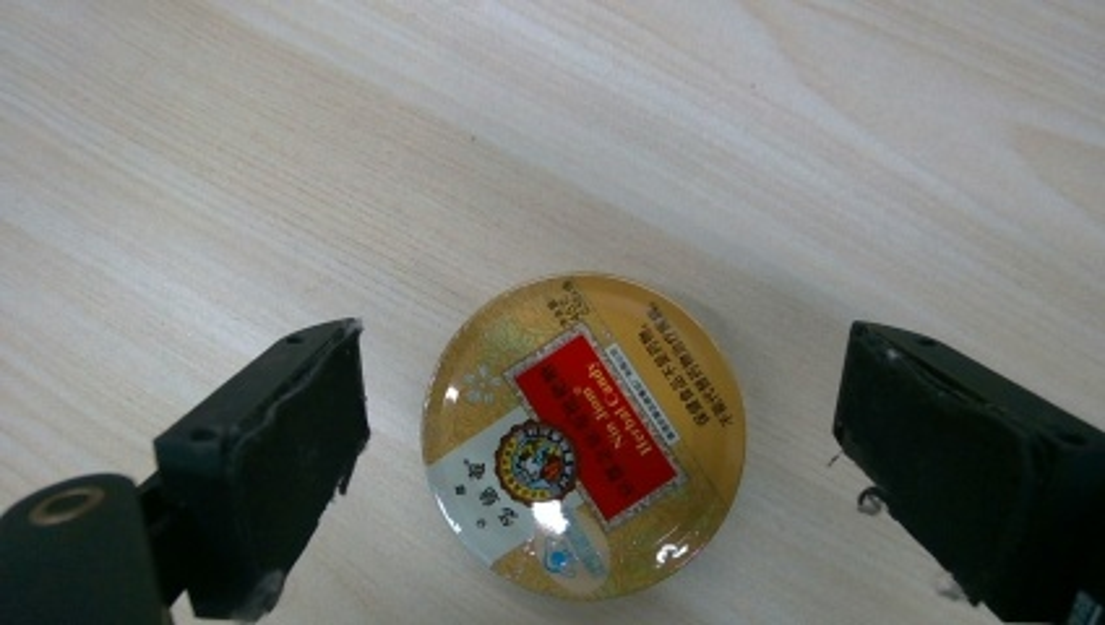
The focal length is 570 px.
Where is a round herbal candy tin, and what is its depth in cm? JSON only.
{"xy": [585, 415], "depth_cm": 12.4}
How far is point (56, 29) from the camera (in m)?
0.162
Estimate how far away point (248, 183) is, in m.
0.155
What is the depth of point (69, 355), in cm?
15.4
